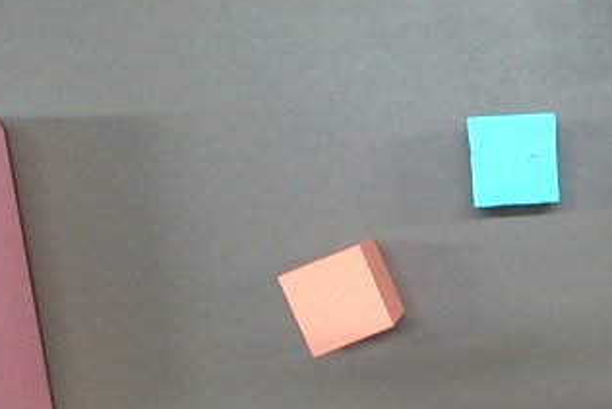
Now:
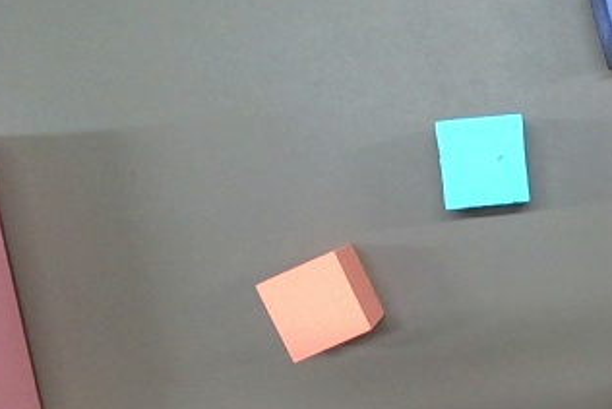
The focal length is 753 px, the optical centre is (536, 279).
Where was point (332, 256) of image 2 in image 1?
[356, 250]
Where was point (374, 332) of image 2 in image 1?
[394, 329]
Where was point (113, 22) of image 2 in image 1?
[142, 6]
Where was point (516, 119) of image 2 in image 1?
[549, 118]
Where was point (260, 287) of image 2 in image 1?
[282, 279]
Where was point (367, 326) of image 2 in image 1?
[388, 323]
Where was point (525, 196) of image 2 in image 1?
[555, 196]
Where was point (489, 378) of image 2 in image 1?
[508, 380]
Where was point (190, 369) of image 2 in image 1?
[205, 361]
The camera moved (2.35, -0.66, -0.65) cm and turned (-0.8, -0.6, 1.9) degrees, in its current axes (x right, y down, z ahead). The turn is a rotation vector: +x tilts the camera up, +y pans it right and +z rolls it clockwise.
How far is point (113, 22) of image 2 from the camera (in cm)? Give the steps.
Match in image 1: (142, 6)
Lens distortion: small
With the camera's turn undone = (142, 6) rotated by (0.8, 0.6, -1.9) degrees = (141, 9)
Parallax in x = 141 - 113 = 28 px
Pixels from centre = 141 - 536 = -395 px
Depth = (focal length × move right - pixels from centre × move ahead) / parallax = (753 × 2.35 - (-395) × (-0.65)) / 28 = (1769.55 - 256.75) / 28 = 1512.8 / 28 = 54.0 cm
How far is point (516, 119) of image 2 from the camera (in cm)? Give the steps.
Match in image 1: (549, 118)
Lens distortion: small
With the camera's turn undone = (549, 118) rotated by (0.8, 0.6, -1.9) degrees = (551, 106)
Parallax in x = 551 - 516 = 35 px
Pixels from centre = 551 - 536 = 15 px
Depth = (focal length × move right - pixels from centre × move ahead) / parallax = (753 × 2.35 - 15 × (-0.65)) / 35 = (1769.55 - (-9.75)) / 35 = 1779.3 / 35 = 50.8 cm
